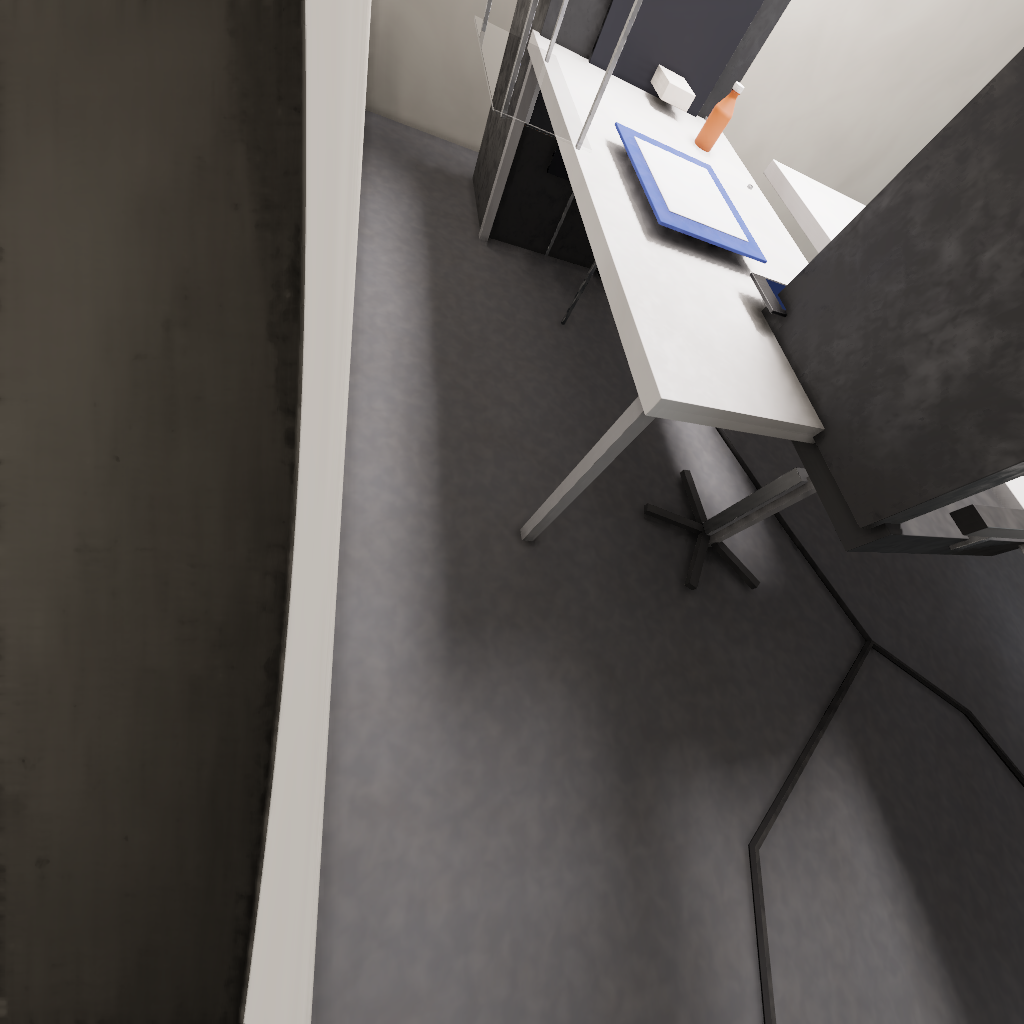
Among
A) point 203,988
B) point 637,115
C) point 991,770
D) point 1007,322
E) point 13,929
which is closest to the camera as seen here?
point 13,929

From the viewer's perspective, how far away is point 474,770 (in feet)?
3.39

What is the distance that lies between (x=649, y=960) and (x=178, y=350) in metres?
1.44

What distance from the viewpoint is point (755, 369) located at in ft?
3.11

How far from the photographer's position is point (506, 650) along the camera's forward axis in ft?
3.92

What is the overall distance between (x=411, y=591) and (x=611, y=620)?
2.066 ft

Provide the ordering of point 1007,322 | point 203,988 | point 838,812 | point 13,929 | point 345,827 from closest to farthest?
1. point 13,929
2. point 203,988
3. point 1007,322
4. point 345,827
5. point 838,812

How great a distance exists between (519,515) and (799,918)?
133.2 cm

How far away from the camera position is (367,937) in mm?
838

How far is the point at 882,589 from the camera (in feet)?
6.34

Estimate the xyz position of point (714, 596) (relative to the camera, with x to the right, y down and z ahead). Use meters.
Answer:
(0.734, 0.306, 1.558)

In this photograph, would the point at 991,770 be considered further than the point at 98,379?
Yes

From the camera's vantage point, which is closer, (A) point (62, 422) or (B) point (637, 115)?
(A) point (62, 422)

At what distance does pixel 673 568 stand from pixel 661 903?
3.045ft

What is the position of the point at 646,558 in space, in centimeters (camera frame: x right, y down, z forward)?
(47.7, 16.5, 152.5)

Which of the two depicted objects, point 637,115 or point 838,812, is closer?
point 838,812

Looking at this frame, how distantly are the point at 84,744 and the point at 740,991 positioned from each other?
151.6 cm

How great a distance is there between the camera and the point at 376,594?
113.9cm

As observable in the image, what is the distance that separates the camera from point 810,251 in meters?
3.26

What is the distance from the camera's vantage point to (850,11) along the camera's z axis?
2111 mm

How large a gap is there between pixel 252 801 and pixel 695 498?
5.267 ft

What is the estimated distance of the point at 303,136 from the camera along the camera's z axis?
779 mm

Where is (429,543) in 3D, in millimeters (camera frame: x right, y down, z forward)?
(-241, 92, 1258)
